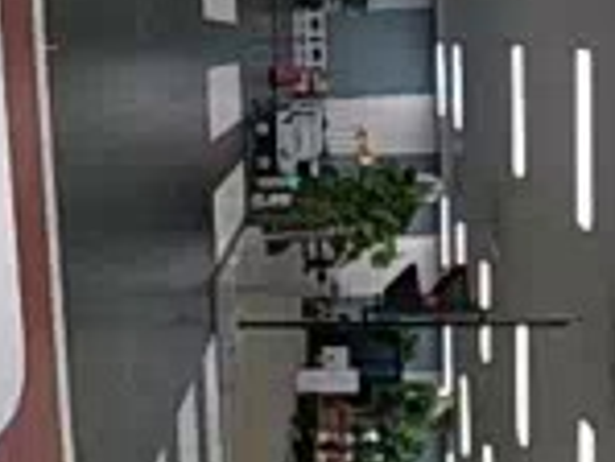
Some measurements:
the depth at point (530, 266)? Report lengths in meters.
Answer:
In camera coordinates, point (530, 266) has a depth of 8.70 m.
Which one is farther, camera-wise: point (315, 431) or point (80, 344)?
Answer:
Looking at point (315, 431) and point (80, 344), the one further back is point (315, 431).
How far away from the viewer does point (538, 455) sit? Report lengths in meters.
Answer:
Relative to the camera, point (538, 455) sits at a depth of 8.70 m.
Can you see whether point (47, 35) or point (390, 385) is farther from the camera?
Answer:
Given point (47, 35) and point (390, 385), the farther one from the lens is point (390, 385).
